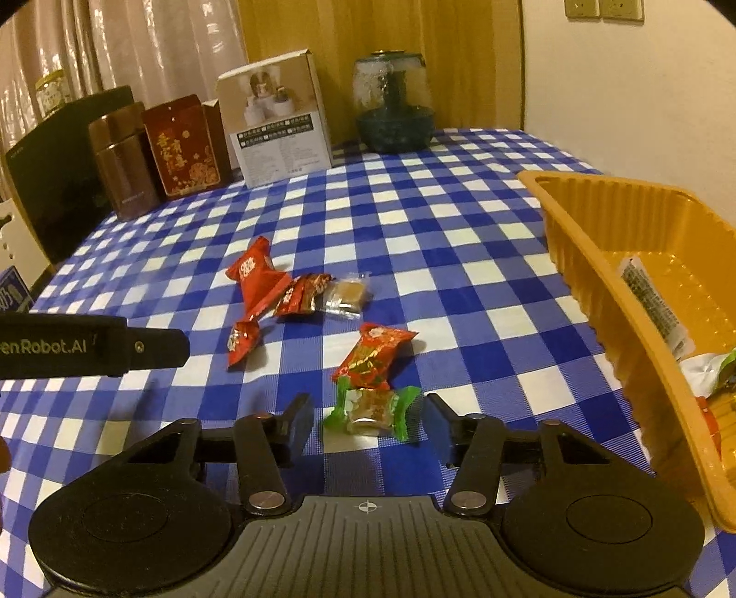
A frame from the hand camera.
The depth at the point at (330,454) is sixteen centimetres.
The point at (497,227) is at a depth of thirty centimetres.
The distance from the camera to the point at (538,156) comes out to forty-five centimetres.
The estimated distance from the point at (199,304) to the point at (497,227) is twenty-eight centimetres.
